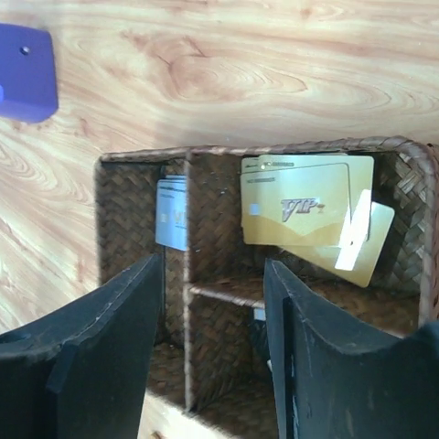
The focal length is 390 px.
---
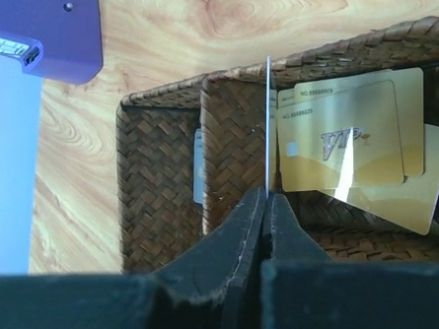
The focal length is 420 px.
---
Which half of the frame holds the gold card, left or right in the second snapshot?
right
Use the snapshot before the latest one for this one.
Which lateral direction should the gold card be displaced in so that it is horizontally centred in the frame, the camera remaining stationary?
left
